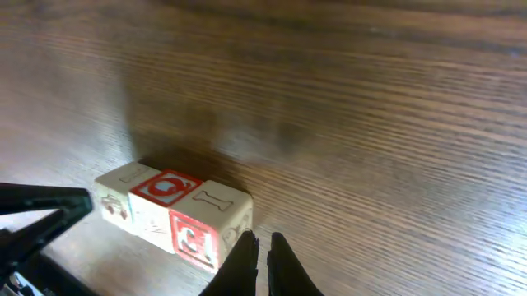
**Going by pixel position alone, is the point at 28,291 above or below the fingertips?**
below

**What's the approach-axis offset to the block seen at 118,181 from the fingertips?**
5.9 centimetres

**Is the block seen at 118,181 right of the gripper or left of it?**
left

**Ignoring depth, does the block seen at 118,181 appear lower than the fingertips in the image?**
no

